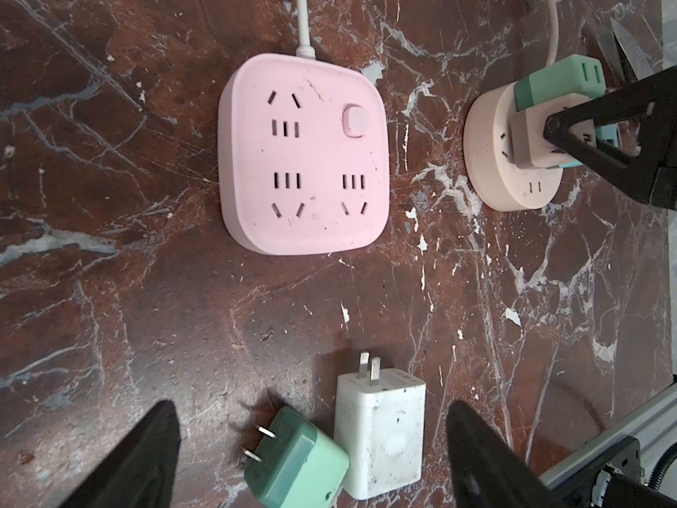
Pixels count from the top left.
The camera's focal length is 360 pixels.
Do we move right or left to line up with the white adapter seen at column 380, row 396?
Pretty sure it's right.
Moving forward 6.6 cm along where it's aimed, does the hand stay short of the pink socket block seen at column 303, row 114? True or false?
true
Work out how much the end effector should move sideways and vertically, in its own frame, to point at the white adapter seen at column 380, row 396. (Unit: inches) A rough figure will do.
Shift 2 in right and 4 in down.
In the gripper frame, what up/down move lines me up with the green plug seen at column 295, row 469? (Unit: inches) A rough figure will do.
It's 4 in down.
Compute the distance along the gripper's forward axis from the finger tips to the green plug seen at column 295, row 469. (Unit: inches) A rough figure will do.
2 in in the pointing direction.
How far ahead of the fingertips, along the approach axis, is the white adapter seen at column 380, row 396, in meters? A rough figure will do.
The white adapter seen at column 380, row 396 is 0.08 m ahead.
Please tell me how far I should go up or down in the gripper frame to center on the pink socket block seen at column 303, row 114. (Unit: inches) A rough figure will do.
Go 2 in up.
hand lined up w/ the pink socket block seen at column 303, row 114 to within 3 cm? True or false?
false
